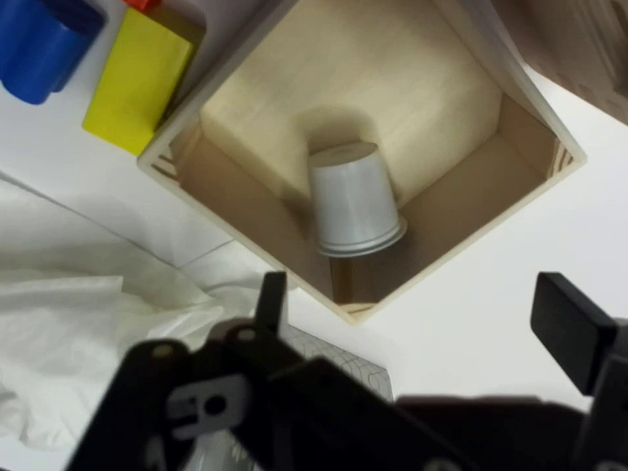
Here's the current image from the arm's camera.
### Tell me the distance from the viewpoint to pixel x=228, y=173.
23.4 centimeters.

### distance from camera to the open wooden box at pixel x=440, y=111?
24.3 centimeters.

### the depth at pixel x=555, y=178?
20.8 centimeters.

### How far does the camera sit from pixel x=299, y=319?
32.0 centimeters.

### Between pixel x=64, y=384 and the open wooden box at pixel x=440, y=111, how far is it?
22.3 centimeters.

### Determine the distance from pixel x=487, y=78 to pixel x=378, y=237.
9.5 centimeters.

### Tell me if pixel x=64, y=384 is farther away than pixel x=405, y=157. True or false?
False.

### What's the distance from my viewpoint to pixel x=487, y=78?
23.6 centimeters.

